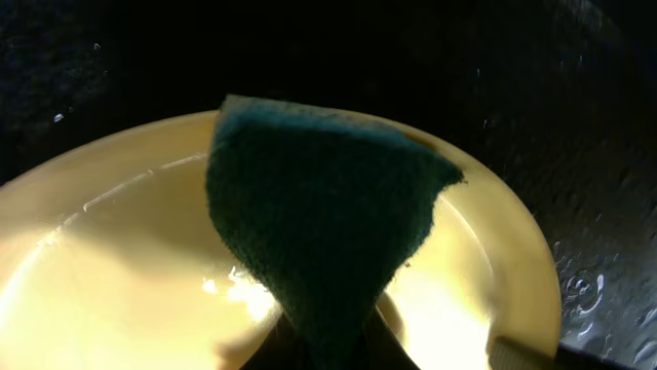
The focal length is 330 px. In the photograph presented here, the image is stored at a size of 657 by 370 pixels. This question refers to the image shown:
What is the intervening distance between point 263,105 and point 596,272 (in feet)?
0.502

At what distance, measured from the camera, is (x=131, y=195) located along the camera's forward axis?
9.5cm

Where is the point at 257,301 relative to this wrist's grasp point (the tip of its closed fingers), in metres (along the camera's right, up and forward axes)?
(-0.023, -0.005, 0.014)

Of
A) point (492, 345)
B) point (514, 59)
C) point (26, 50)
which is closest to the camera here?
point (26, 50)

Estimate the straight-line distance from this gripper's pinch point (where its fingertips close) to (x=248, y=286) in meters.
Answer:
0.029

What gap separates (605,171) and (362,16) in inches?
4.22

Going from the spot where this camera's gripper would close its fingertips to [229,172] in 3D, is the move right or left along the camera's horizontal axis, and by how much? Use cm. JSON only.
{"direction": "left", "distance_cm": 2.5}

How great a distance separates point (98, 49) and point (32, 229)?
0.055m

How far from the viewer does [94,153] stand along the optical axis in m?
0.084

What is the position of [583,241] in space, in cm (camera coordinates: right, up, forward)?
(10.1, -2.2, 13.2)

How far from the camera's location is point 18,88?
74mm

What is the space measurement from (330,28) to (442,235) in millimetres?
76

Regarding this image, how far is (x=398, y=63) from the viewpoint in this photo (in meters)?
0.092

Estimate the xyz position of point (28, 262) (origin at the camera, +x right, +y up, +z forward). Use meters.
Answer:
(-0.087, -0.022, 0.095)

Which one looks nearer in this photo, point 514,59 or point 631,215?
point 514,59

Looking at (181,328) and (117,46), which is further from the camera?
(181,328)

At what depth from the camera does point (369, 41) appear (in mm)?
88

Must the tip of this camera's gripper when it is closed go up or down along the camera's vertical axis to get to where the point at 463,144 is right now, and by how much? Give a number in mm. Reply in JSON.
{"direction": "up", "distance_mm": 47}

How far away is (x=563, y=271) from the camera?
0.443 ft

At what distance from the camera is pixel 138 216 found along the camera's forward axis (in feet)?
0.321

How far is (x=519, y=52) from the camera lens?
99mm

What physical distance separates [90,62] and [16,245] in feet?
0.190

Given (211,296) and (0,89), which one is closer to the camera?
(0,89)

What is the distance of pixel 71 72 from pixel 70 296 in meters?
0.070

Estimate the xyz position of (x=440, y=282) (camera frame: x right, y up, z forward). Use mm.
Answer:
(41, -36, 123)

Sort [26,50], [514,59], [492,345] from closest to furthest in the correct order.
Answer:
1. [26,50]
2. [514,59]
3. [492,345]

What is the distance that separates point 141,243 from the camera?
10.1cm
